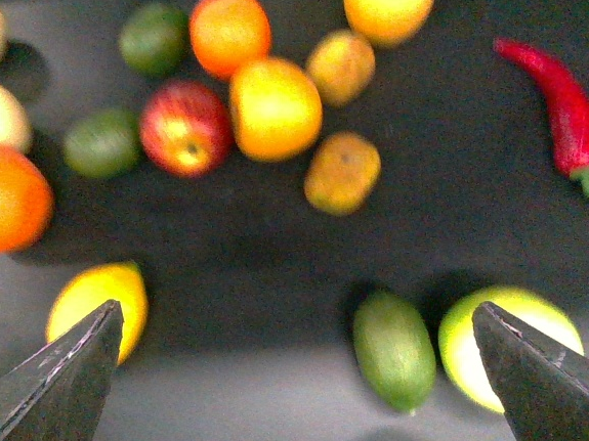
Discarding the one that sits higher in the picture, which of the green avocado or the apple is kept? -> the green avocado
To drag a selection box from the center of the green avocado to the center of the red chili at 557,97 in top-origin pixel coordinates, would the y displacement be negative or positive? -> negative
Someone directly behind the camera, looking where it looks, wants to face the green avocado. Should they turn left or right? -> right
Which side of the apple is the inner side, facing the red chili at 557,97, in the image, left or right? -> right
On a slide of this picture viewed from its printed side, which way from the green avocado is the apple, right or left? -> left
